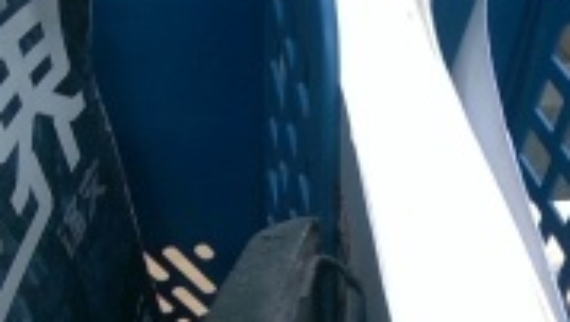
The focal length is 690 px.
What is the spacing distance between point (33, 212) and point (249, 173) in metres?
0.088

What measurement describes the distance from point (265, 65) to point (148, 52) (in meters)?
0.032

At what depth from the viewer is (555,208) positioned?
0.200m

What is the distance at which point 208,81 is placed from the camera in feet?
0.678

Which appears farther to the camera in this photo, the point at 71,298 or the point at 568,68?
the point at 568,68

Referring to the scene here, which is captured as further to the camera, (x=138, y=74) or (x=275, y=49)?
(x=138, y=74)

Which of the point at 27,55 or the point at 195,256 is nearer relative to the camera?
the point at 27,55

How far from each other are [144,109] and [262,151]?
36mm

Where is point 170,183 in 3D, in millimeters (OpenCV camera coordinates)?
(-36, 8, 229)

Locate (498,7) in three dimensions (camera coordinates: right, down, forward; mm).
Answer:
(64, -46, 204)

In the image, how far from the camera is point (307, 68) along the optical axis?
117 mm

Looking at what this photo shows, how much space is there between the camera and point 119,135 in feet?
0.703

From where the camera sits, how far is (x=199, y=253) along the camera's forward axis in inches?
9.89

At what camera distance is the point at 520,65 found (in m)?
0.212

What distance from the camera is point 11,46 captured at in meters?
0.147

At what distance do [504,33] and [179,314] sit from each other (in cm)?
15.8

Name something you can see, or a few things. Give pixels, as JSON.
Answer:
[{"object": "divider wall", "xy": [294, 90]}]

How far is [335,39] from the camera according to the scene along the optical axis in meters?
0.093
